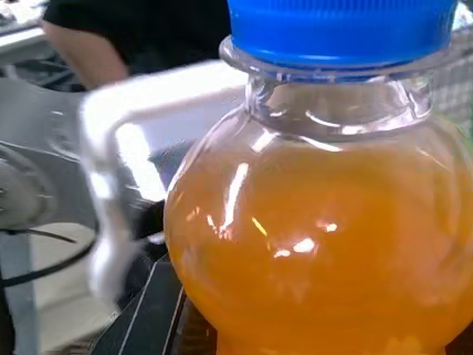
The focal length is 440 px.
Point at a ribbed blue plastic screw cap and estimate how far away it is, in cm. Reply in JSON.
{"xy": [297, 11], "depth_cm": 5.2}
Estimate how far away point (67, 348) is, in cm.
27.8
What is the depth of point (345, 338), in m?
0.061
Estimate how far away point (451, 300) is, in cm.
6.2
